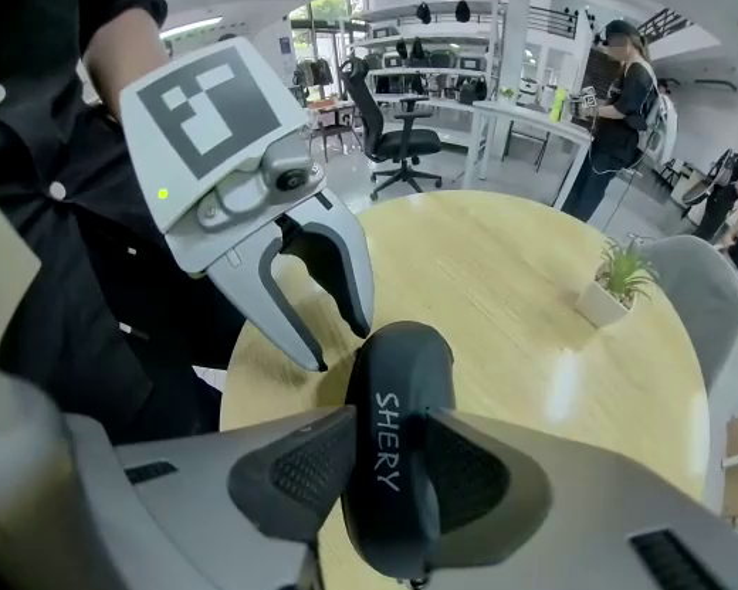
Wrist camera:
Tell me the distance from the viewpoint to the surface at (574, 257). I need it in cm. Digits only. 21.6
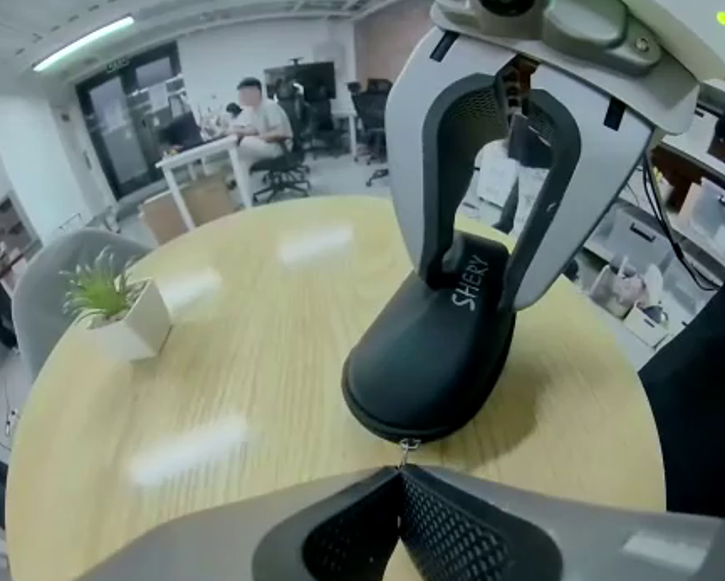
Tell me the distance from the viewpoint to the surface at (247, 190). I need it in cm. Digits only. 221.2
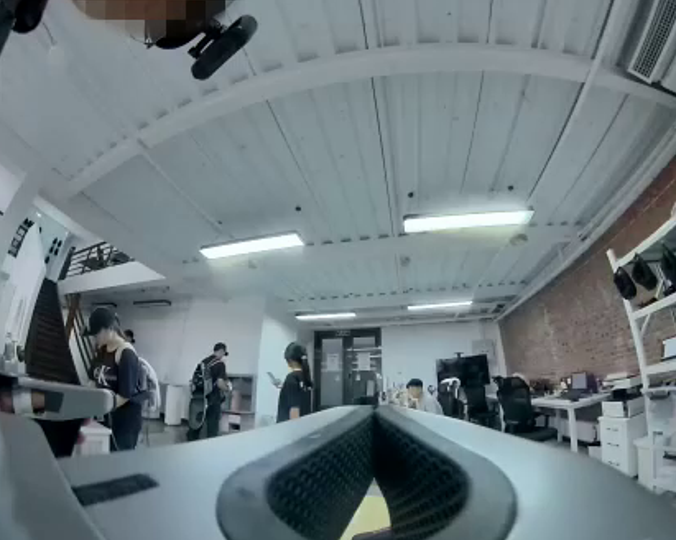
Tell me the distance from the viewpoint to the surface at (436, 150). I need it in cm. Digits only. 191.6
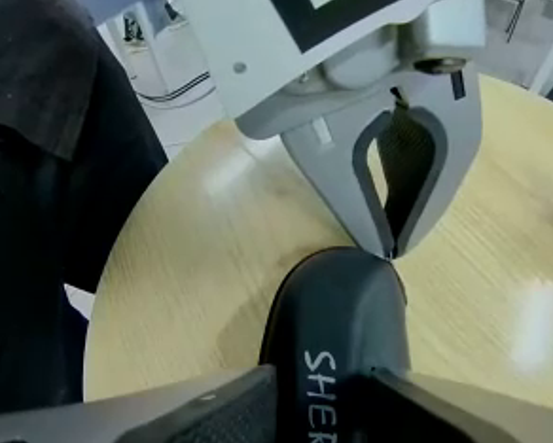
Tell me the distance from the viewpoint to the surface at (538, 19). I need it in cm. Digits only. 186.7
